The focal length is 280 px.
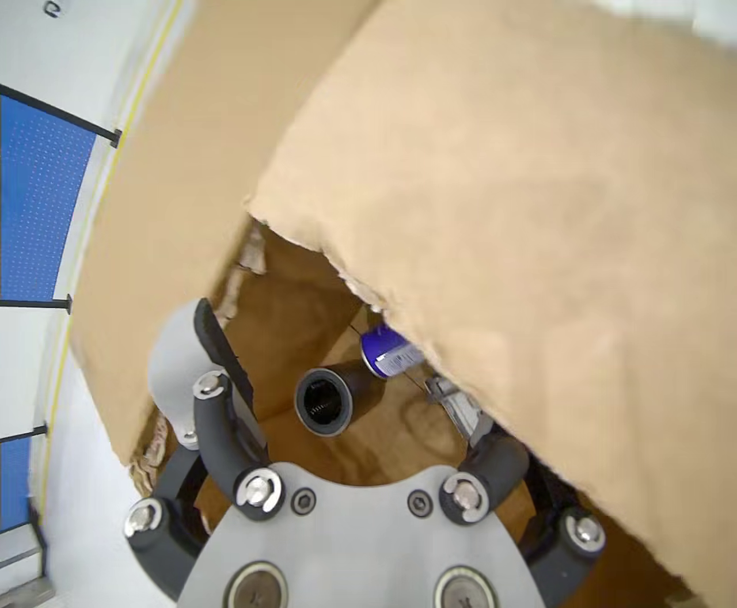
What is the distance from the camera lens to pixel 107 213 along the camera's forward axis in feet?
0.58

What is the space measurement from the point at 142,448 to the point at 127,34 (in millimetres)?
2894

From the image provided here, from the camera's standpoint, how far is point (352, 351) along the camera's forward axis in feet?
0.90

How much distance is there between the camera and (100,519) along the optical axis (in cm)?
189.8

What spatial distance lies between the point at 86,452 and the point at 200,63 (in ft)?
9.97

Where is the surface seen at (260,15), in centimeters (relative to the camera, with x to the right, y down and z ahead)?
(-5.0, -15.1, 13.0)

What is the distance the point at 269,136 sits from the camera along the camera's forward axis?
124mm

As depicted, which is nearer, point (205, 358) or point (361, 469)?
point (205, 358)

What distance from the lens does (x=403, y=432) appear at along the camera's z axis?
10.17 inches

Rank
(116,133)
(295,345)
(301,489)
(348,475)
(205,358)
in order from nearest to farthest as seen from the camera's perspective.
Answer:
(301,489)
(205,358)
(295,345)
(348,475)
(116,133)

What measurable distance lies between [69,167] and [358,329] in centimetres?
276.8

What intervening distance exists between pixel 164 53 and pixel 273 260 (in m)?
2.66

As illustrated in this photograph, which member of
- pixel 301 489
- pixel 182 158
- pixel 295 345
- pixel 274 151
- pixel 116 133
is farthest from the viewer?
pixel 116 133

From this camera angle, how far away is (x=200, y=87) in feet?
0.48

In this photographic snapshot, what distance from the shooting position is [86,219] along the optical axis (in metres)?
2.04

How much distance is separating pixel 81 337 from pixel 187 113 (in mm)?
170

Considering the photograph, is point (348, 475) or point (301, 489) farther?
point (348, 475)

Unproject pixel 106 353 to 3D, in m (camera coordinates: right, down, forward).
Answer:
(-0.164, 0.029, 0.172)

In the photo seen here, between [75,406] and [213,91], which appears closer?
[213,91]

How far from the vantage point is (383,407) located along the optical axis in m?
0.27

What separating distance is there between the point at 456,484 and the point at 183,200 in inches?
7.00

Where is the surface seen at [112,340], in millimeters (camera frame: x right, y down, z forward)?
(-157, 20, 169)

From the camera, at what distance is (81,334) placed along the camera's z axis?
18.6 centimetres
